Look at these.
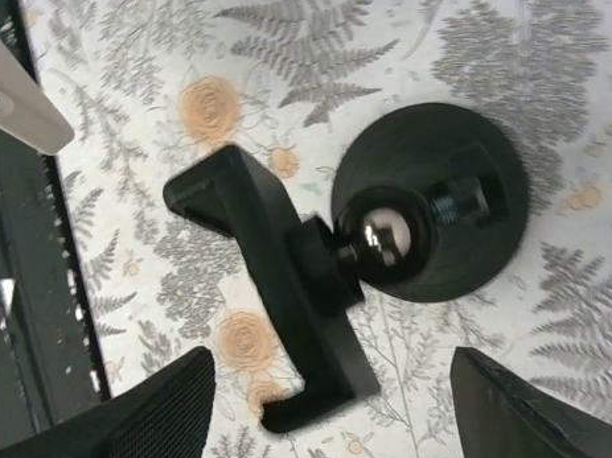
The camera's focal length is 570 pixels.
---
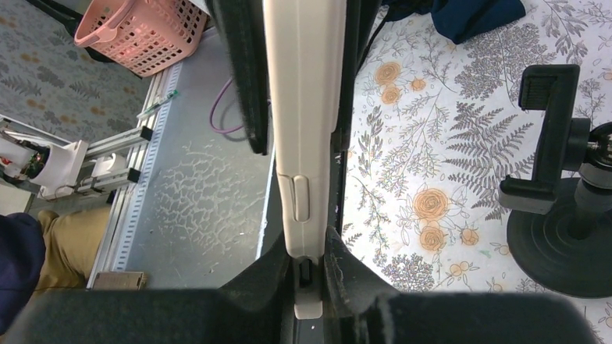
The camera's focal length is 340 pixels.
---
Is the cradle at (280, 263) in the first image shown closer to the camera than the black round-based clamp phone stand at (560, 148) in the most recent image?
yes
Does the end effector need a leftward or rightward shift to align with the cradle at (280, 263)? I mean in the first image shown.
left
